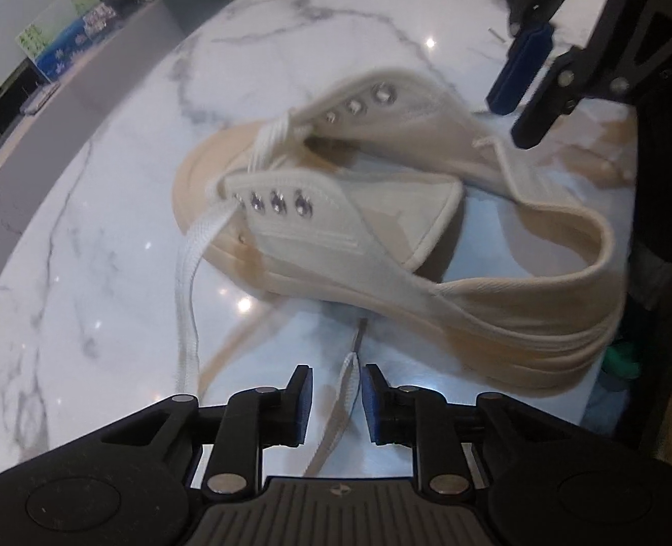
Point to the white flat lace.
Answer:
[187, 290]

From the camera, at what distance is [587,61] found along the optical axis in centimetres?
10.9

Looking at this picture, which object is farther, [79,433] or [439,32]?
[439,32]

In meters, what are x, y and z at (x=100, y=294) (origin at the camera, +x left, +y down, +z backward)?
(0.194, 0.016, -0.268)

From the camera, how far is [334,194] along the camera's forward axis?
0.109 m

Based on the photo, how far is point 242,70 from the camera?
0.357 meters

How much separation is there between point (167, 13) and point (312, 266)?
5.286 feet

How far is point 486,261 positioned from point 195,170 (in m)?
0.160

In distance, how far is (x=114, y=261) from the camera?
10.97 inches

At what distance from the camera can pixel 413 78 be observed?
0.432 ft

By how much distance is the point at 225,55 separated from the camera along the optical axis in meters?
0.389

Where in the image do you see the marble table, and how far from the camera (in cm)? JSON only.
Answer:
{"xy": [77, 251], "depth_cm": 30.5}

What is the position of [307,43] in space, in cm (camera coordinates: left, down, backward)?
(3.0, -24.3, -34.8)

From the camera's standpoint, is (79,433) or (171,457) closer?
(171,457)

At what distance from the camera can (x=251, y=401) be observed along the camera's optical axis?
0.320 ft

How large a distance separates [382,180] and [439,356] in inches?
3.55

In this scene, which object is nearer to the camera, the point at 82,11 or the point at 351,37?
the point at 351,37

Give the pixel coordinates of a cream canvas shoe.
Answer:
(382, 229)

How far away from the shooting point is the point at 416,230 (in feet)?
0.470

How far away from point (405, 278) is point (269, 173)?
0.061 metres
